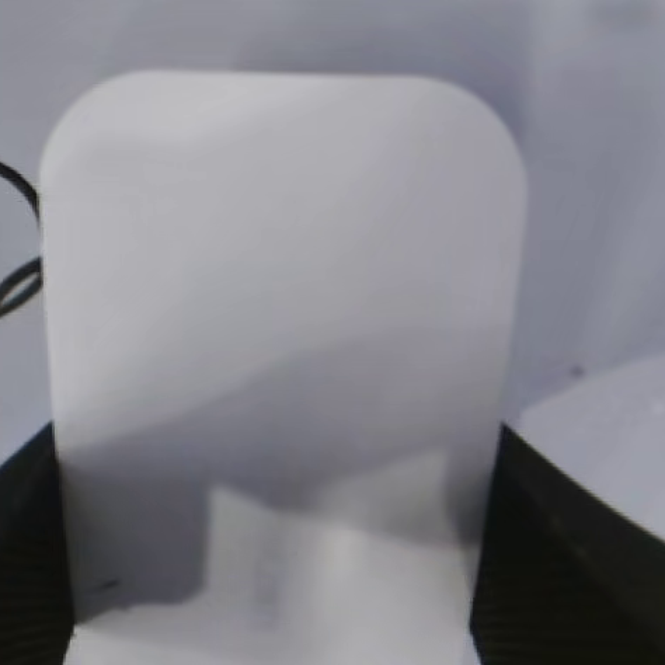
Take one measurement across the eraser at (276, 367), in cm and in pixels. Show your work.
Actual size ~ 6.0 cm
Opposite edges: (49, 367), (505, 367)
Apparent size = 505 - 49 = 456 px
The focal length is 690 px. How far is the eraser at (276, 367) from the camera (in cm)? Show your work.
Distance = focal length * actual size / apparent size = 690 * 6.0 / 456 = 9.1 cm
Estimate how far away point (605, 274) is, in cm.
13.7
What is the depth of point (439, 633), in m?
0.101
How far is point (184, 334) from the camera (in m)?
0.089
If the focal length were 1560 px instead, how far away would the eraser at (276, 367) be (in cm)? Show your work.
Distance = focal length * actual size / apparent size = 1560 * 6.0 / 456 = 20.5 cm
